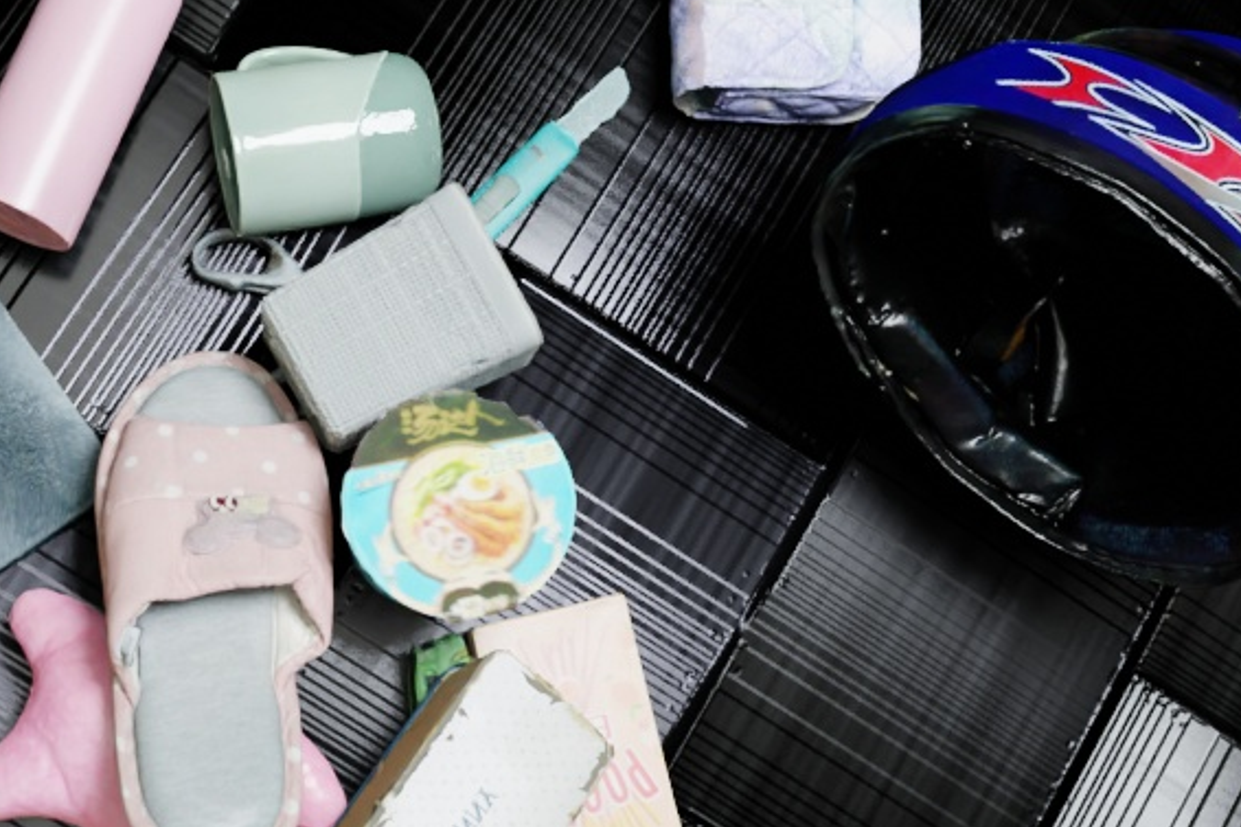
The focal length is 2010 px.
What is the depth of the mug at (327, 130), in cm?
103.5
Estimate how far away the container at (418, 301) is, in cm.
99.9
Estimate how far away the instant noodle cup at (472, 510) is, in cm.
99.6
